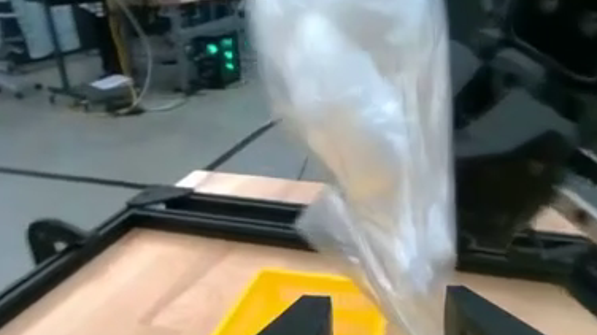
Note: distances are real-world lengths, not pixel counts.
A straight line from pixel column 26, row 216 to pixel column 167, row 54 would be 8.7 ft long.
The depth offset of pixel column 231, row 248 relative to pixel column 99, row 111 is -12.8 ft.
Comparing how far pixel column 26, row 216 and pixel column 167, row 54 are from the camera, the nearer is pixel column 26, row 216.
